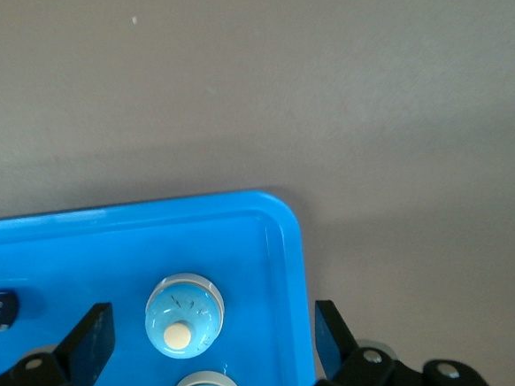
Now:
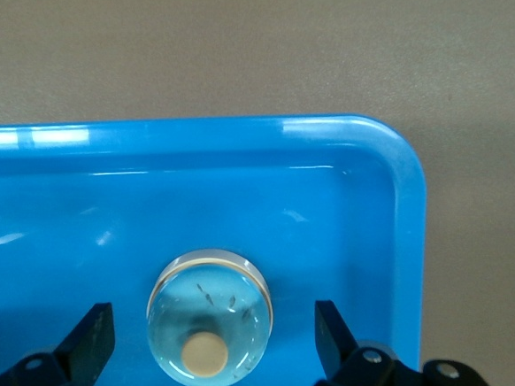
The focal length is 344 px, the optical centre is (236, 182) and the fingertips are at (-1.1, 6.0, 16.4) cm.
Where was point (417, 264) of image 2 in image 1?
[300, 272]
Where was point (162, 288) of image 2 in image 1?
[153, 298]
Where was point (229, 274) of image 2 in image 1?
[190, 288]
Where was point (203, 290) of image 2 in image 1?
[175, 299]
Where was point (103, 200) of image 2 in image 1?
[115, 247]
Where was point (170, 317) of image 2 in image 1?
[157, 316]
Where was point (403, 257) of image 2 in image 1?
[291, 269]
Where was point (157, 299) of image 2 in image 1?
[150, 306]
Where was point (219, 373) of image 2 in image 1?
[187, 347]
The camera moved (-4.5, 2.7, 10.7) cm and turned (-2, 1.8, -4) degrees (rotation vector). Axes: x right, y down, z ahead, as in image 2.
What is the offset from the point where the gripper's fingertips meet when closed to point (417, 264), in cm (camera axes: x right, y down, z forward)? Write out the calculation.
Same point in image 1: (300, 272)
Lens distortion: small
Corrected for the turn = (300, 272) rotated by (2, -1.8, 4) degrees = (282, 263)
Parallax in x = 282 − 417 = -135 px
Pixels from centre = 282 − 236 = 46 px
Depth = (focal length × move right − pixels from centre × move ahead) / parallax = (344 × (-4.5) − 46 × 10.7) / (-135) = (-1548 − 492.2) / (-135) = -2040.2 / (-135) = 15.1 cm
Right of the camera = (x − centre x) × depth / focal length = (417 − 236) × 15.1 / 344 = 7.9 cm
Down from the camera = (y − centre y) × depth / focal length = (264 − 182) × 15.1 / 344 = 3.6 cm
Offset = (right, down, depth) − fingertips = (7.9, 3.6, 15.1) − (-1.1, 6.0, 16.4) = (9.0, -2.4, -1.3) cm
Between the fingers? no
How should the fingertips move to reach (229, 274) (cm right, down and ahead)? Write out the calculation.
Same point in image 1: (190, 288)
Lens distortion: small
Corrected for the turn = (190, 288) rotated by (2, -1.8, 4) degrees = (173, 272)
Parallax in x = 173 − 229 = -56 px
Pixels from centre = 173 − 236 = -63 px
Depth = (focal length × move right − pixels from centre × move ahead) / parallax = (344 × (-4.5) − (-63) × 10.7) / (-56) = (-1548 − (-674.1)) / (-56) = -873.9 / (-56) = 15.6 cm
Right of the camera = (x − centre x) × depth / focal length = (229 − 236) × 15.6 / 344 = -0.3 cm
Down from the camera = (y − centre y) × depth / focal length = (274 − 182) × 15.6 / 344 = 4.2 cm
Offset = (right, down, depth) − fingertips = (-0.3, 4.2, 15.6) − (-1.1, 6.0, 16.4) = (0.8, -1.8, -0.8) cm
Between the fingers? no
